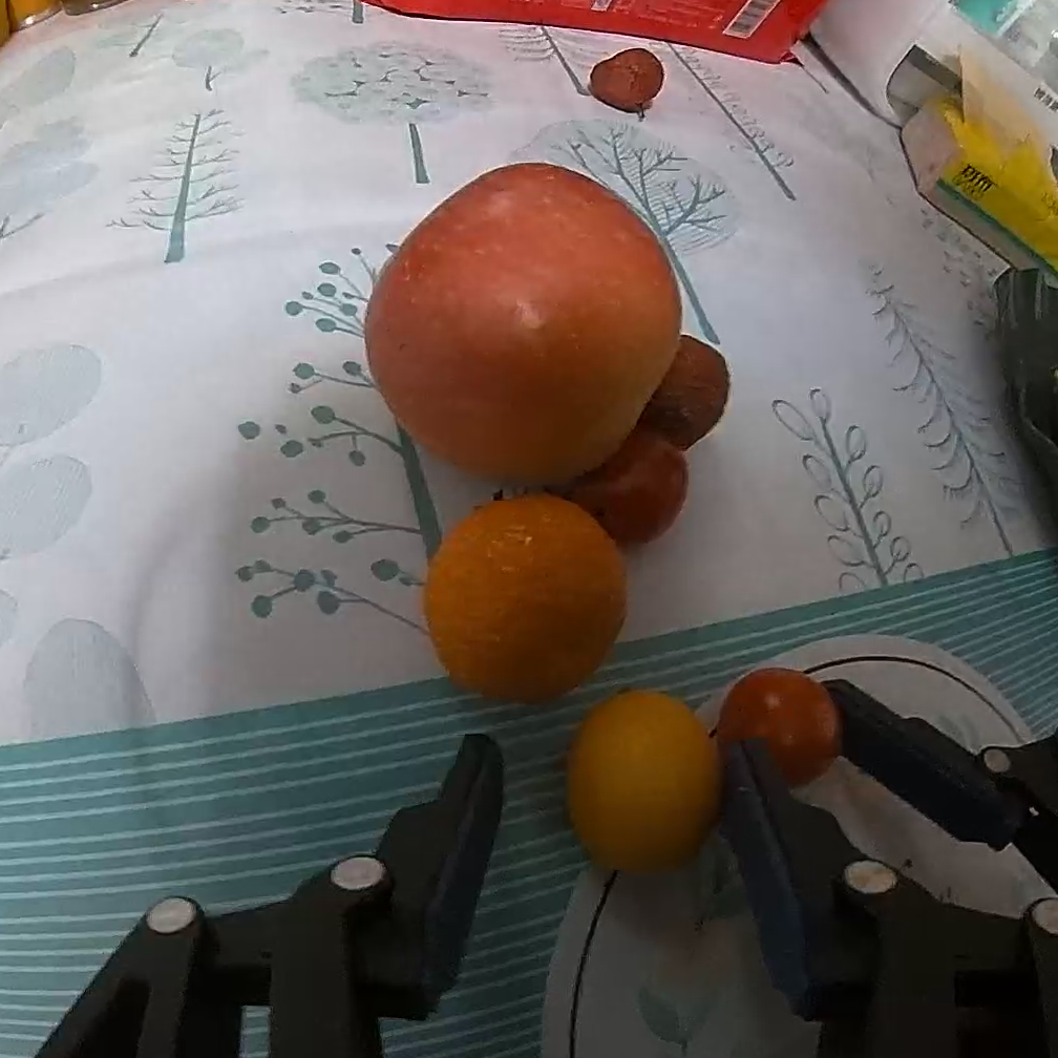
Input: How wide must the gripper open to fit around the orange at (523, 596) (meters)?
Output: roughly 0.037m
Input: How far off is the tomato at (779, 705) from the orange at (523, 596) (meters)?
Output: roughly 0.062m
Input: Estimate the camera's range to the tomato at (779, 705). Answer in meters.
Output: roughly 0.133m
